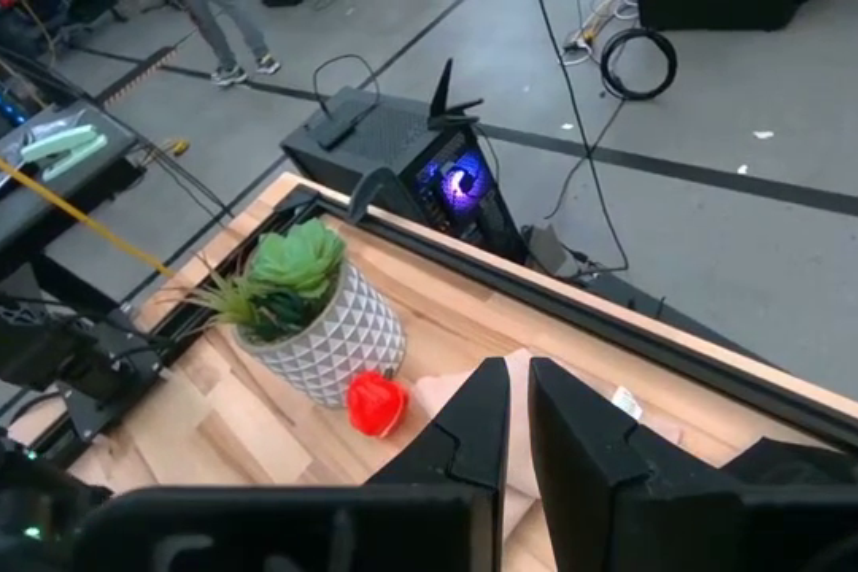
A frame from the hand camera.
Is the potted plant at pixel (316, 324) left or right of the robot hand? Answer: For the potted plant at pixel (316, 324), it's left.
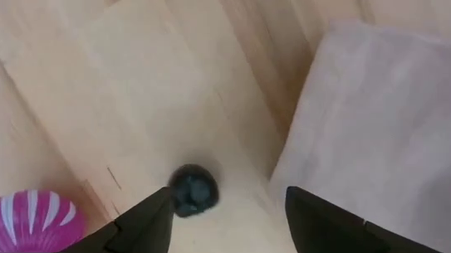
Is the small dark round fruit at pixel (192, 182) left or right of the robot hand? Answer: For the small dark round fruit at pixel (192, 182), it's left.
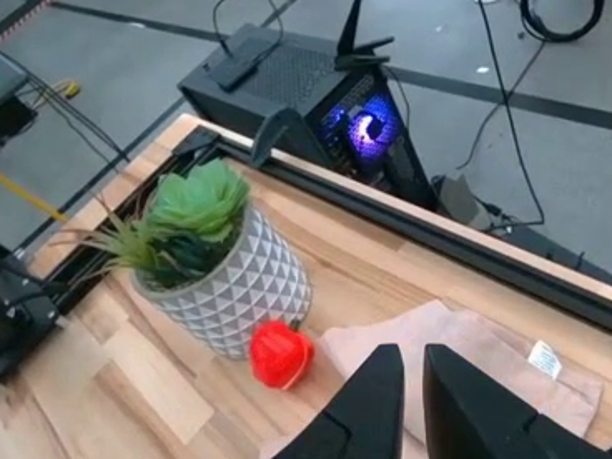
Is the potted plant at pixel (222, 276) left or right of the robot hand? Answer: For the potted plant at pixel (222, 276), it's left.
